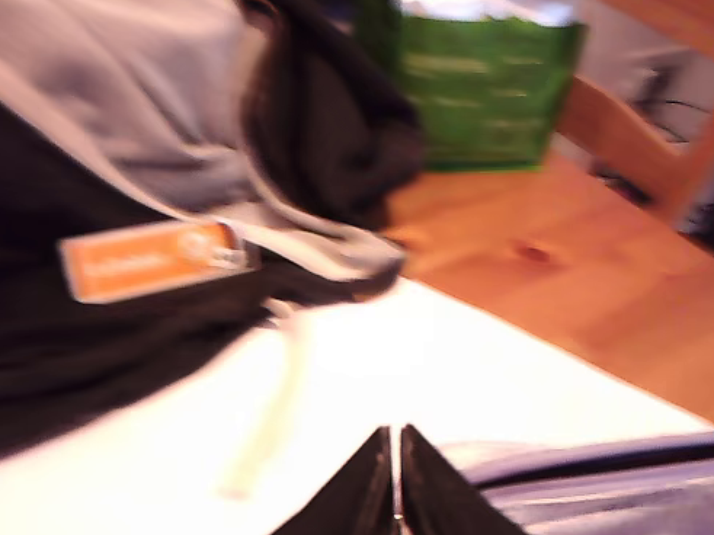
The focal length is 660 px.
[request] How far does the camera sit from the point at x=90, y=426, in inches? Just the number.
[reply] 12.1
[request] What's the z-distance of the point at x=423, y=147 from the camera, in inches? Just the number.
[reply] 18.1
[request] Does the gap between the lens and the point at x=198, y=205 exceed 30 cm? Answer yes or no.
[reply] Yes
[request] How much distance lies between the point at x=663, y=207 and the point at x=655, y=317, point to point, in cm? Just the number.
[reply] 22.1
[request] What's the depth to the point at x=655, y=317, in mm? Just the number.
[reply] 463
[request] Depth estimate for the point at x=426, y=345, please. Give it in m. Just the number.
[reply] 0.391
